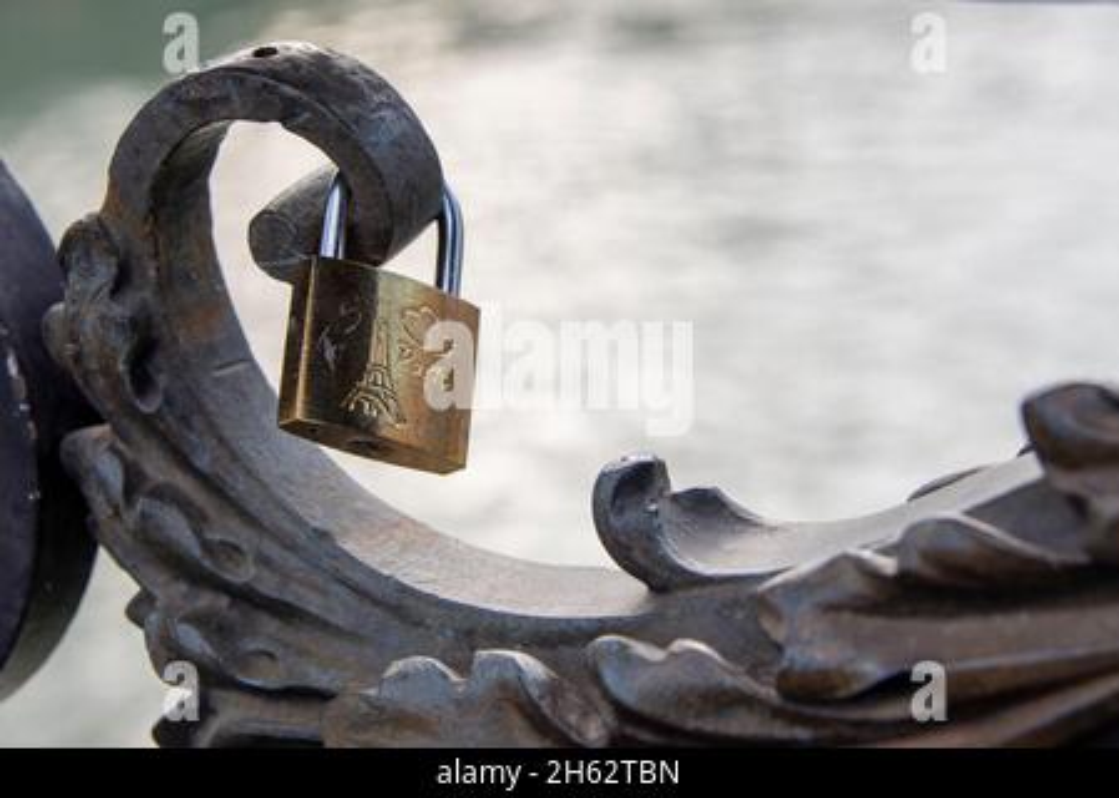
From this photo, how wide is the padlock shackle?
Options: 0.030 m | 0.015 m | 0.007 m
0.030 m

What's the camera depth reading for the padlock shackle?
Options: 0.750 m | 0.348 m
0.750 m

